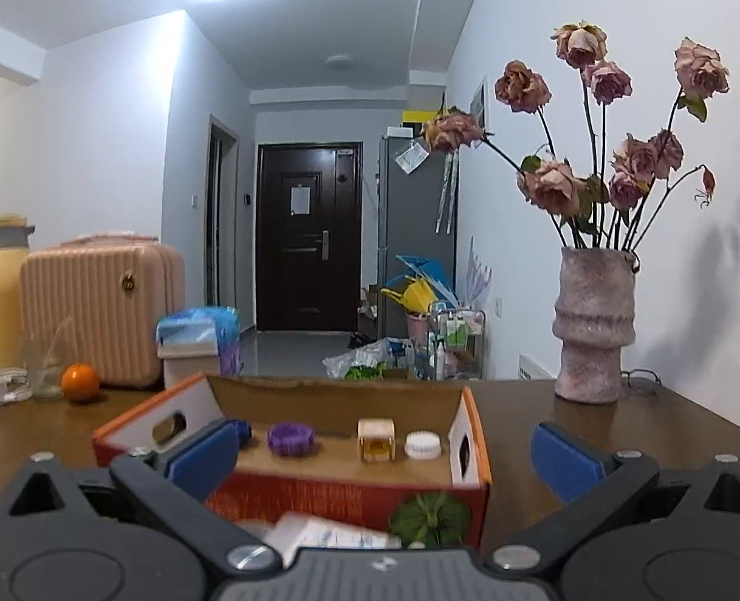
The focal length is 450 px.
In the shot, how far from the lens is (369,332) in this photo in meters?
4.32

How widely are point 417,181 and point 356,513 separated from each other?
3.01 m

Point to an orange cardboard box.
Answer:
(469,430)

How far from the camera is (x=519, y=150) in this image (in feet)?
5.42

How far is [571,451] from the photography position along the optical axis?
0.10 meters

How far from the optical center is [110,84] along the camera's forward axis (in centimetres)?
259.1

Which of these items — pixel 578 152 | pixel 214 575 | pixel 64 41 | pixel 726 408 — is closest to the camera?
pixel 214 575

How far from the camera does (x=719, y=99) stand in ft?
1.65

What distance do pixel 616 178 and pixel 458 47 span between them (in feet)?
9.81

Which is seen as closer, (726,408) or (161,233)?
(726,408)

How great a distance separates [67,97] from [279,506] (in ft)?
11.86

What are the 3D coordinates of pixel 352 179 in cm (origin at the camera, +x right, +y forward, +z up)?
(-19.4, 483.0, 131.8)

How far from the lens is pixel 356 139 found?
4757 millimetres

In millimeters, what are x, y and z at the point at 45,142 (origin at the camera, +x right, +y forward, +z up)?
(-2455, 2613, 1218)

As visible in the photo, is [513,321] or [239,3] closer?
[513,321]

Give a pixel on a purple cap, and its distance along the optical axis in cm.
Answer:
[293, 439], 46.5 cm

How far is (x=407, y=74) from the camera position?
3.97 meters

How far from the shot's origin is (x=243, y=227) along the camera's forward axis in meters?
4.58

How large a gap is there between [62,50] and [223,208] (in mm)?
2189
